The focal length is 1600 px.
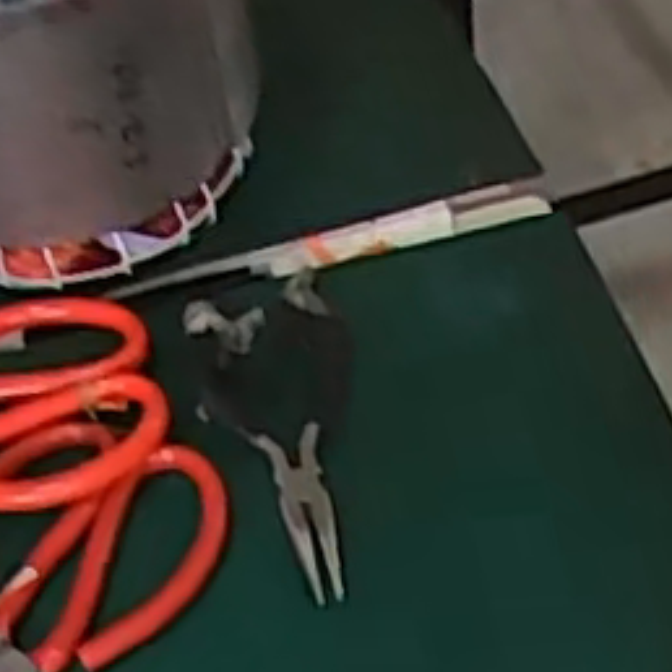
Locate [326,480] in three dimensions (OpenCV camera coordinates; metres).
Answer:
(-0.003, 0.048, 0.528)

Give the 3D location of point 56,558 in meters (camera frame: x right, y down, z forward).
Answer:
(-0.089, 0.071, 0.510)

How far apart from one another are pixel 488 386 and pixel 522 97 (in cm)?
115.7

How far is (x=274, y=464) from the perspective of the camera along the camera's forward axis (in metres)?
0.529

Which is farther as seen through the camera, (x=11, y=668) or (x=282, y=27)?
(x=282, y=27)

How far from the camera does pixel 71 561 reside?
0.509 m

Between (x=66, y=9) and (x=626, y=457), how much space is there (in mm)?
230

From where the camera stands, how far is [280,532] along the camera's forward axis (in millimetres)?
514

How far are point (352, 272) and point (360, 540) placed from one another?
0.111 m

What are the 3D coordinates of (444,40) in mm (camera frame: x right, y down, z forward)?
(44, -119, 653)

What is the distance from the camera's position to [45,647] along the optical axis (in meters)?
0.495

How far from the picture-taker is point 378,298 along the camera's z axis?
0.576 m

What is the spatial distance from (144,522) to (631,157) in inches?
50.51

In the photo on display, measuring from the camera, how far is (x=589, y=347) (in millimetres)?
550

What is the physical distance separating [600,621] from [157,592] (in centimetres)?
14.0

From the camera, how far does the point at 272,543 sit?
1.681 feet

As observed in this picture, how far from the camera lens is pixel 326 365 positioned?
0.557 meters

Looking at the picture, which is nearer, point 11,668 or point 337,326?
point 11,668

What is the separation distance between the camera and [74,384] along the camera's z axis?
0.549 meters

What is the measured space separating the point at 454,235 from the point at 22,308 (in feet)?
0.526
